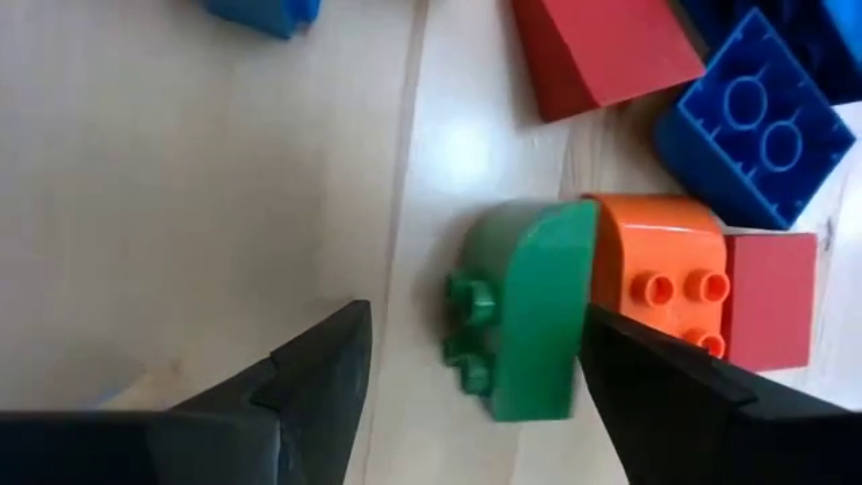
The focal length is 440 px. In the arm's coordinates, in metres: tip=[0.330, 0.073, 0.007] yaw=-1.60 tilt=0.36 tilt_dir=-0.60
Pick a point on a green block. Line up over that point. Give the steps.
Green block: pixel (523, 313)
Going straight down, the gripper lands at: (479, 319)
Error right in the image ≈ 0.004 m
Error up in the image ≈ 0.005 m
Image right, in the arm's axes = (cos(yaw), sin(yaw)) = (cos(-1.60), sin(-1.60)) = (-0.029, -1.000)
Image up, in the arm's axes = (-sin(yaw), cos(yaw)) = (1.000, -0.029)
Move = error right × image right + error up × image up = 0.004 × (-0.029, -1.000) + 0.005 × (1.000, -0.029) = (0.005, -0.004) m
New position = tip + move = (0.330, 0.073) + (0.005, -0.004) = (0.335, 0.069) m
Distance to move = √(0.005² + (-0.004)²) = 0.006 m
Lined up already (within 0.02 m)? 0.006 < 0.02, so yes
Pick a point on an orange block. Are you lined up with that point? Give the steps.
Orange block: pixel (661, 270)
Going straight down, the gripper lands at: (479, 319)
Error right in the image ≈ 0.046 m
Error up in the image ≈ 0.012 m
Image right, in the arm's axes = (cos(yaw), sin(yaw)) = (cos(-1.60), sin(-1.60)) = (-0.029, -1.000)
Image up, in the arm's axes = (-sin(yaw), cos(yaw)) = (1.000, -0.029)
Move = error right × image right + error up × image up = 0.046 × (-0.029, -1.000) + 0.012 × (1.000, -0.029) = (0.011, -0.046) m
New position = tip + move = (0.330, 0.073) + (0.011, -0.046) = (0.341, 0.027) m
Distance to move = √(0.011² + (-0.046)²) = 0.047 m
Lined up (within 0.02 m)? 0.047 ≥ 0.02, so no
